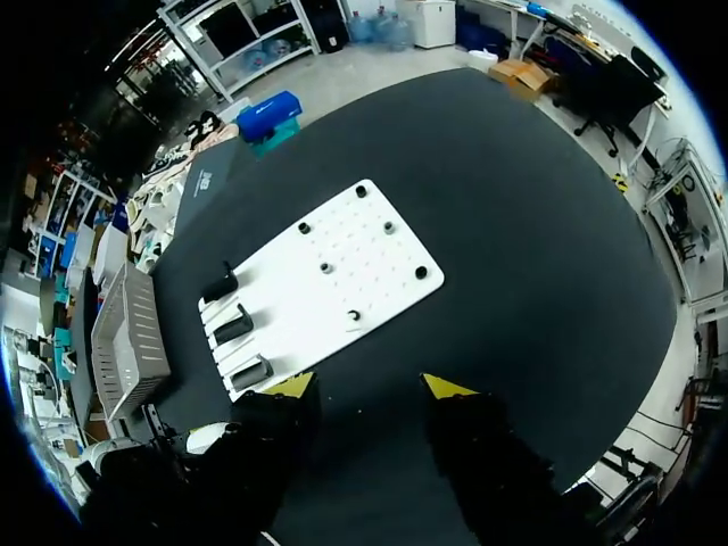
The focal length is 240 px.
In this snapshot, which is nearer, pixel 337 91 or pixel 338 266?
pixel 338 266

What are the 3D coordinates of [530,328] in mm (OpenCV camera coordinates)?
(174, 46, 214)

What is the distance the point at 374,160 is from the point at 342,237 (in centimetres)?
12.3

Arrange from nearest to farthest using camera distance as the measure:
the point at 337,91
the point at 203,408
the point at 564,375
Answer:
the point at 564,375
the point at 203,408
the point at 337,91

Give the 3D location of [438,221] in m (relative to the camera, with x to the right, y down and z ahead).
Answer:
(0.079, -0.073, 0.258)

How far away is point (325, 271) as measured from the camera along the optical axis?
0.820 ft

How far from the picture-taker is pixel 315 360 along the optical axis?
0.798ft

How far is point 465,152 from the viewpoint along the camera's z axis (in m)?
0.273

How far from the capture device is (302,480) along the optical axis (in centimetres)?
21.9

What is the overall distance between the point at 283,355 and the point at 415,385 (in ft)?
0.481

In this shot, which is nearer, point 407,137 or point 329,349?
point 329,349

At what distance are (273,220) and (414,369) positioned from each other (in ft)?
0.850

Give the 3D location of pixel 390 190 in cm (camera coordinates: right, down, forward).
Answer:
(2.7, -11.7, 27.8)

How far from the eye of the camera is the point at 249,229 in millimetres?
309

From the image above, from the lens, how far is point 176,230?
0.530 meters

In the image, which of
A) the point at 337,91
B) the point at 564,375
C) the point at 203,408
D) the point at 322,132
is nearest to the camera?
the point at 564,375

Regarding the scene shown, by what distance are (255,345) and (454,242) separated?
0.848 feet

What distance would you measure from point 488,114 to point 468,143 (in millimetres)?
99

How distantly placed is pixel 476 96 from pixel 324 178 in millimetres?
317

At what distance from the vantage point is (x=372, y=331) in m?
0.246

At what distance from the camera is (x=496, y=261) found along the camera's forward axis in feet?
0.776

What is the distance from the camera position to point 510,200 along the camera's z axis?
24.7 cm

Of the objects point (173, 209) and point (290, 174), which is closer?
point (290, 174)
